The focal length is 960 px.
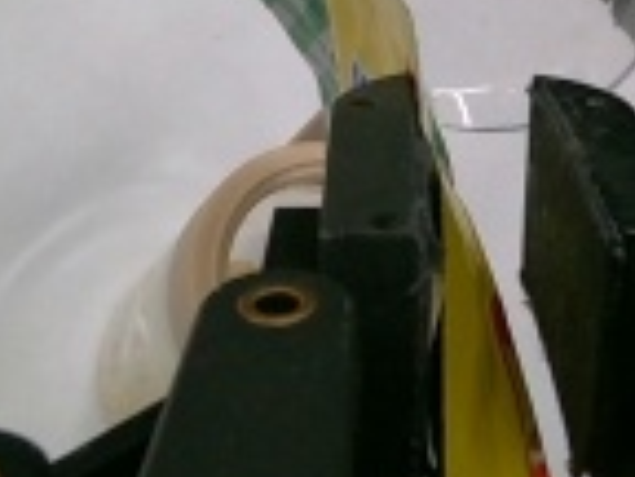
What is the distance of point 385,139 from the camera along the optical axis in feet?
0.319

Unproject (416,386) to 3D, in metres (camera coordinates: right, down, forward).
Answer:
(0.009, 0.012, 0.083)

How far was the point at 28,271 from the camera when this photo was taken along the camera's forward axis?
30.3 centimetres

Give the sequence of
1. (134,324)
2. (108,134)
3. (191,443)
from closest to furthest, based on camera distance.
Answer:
(191,443)
(134,324)
(108,134)

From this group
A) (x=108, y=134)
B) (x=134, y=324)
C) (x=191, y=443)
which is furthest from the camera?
(x=108, y=134)

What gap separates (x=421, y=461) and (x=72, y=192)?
0.250 m

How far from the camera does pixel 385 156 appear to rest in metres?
0.093

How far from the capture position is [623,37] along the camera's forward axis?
0.219 meters

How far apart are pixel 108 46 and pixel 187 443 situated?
0.297 m

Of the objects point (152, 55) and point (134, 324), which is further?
point (152, 55)

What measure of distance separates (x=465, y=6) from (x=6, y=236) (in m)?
0.161

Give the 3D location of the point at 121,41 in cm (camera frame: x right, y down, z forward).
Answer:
(-7.0, -7.1, 34.3)

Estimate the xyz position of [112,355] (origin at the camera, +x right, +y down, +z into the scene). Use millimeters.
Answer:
(-62, 35, 301)

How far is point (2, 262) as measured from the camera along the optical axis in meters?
0.300

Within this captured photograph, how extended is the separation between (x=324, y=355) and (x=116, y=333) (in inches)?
9.60

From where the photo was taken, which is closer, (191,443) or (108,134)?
(191,443)

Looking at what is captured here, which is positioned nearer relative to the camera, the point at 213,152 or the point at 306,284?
the point at 306,284

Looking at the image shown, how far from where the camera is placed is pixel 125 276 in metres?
0.315

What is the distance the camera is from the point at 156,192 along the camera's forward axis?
329 mm

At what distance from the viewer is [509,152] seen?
400mm

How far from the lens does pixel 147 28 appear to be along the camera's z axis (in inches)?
13.75

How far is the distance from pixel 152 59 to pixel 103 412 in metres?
0.126
